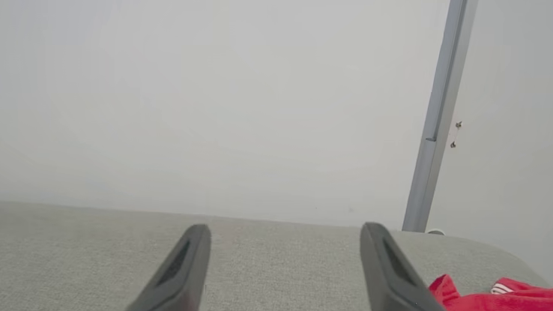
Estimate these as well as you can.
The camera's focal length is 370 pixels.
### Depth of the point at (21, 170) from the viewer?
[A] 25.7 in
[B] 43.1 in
A

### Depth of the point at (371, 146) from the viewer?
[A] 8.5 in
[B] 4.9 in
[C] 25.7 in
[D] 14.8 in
C

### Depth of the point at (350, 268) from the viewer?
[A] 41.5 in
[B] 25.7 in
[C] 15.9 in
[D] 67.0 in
C

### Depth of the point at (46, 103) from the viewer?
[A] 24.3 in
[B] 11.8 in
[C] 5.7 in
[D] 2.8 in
A

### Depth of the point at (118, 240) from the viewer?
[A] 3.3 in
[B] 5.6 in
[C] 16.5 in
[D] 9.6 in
C

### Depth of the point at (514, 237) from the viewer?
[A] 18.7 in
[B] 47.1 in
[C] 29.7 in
C

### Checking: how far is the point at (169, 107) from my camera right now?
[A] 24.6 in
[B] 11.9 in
A

